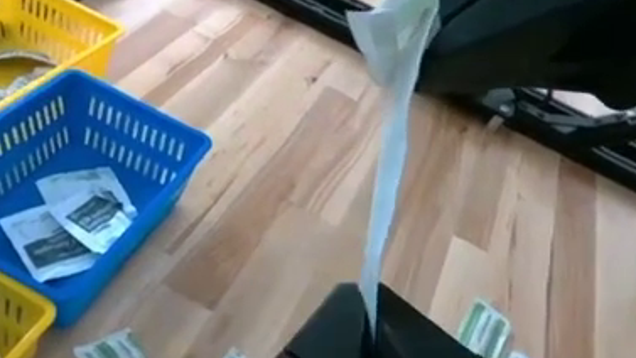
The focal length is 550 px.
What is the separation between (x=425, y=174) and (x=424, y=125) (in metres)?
0.074

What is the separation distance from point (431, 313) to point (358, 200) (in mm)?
112

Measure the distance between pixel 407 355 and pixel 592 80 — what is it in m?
0.104

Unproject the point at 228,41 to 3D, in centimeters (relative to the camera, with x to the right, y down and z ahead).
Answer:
(-9.0, -13.7, 56.0)

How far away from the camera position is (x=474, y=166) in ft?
1.752

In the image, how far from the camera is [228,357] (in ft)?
1.049

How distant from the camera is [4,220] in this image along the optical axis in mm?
334

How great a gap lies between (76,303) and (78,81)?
160 millimetres

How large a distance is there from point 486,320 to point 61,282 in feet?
0.962

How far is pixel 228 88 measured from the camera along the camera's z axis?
0.507m

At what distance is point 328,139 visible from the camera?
49.7 centimetres

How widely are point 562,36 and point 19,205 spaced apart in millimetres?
338

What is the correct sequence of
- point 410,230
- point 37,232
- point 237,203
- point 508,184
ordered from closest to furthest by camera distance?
point 37,232, point 237,203, point 410,230, point 508,184

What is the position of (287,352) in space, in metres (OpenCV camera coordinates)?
(-0.004, 0.024, 0.074)

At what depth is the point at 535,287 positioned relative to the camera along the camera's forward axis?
1.451 ft

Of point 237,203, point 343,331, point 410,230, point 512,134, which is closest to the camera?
point 343,331

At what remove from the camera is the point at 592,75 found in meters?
0.141

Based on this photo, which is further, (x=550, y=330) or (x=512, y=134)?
(x=512, y=134)

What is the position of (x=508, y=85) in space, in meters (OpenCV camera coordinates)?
(0.043, -0.021, 0.125)

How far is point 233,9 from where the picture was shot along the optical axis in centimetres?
60.4

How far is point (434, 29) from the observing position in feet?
0.324

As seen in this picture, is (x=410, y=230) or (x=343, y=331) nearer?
(x=343, y=331)

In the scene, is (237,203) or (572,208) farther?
(572,208)
